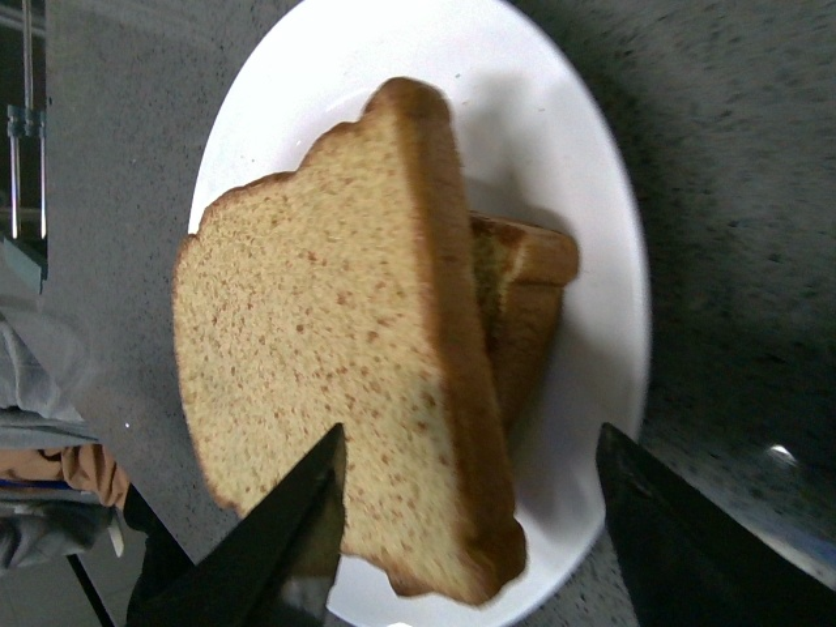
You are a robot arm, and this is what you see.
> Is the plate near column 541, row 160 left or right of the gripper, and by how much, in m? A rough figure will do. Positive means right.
+0.02
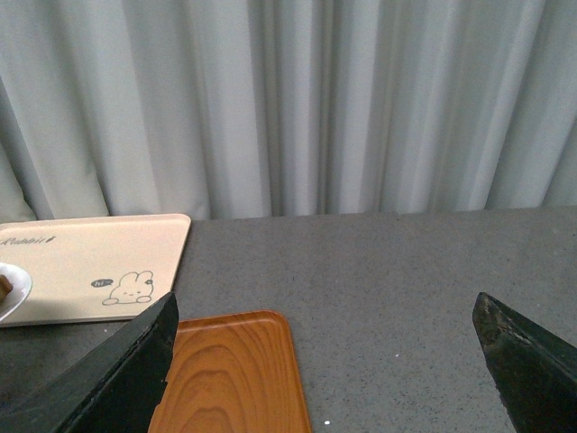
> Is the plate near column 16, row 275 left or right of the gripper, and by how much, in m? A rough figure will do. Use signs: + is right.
-0.32
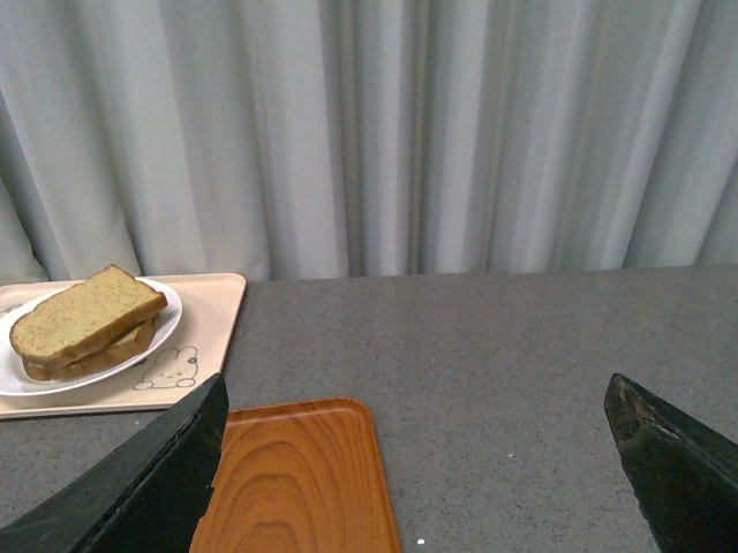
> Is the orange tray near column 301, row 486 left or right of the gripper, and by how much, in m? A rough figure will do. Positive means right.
-0.07
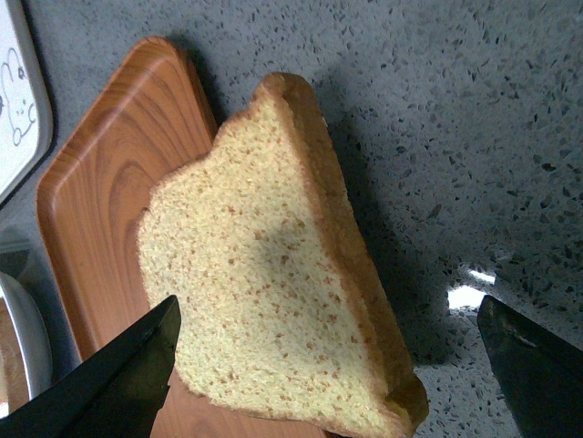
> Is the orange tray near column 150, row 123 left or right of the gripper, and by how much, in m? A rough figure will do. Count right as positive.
-0.09
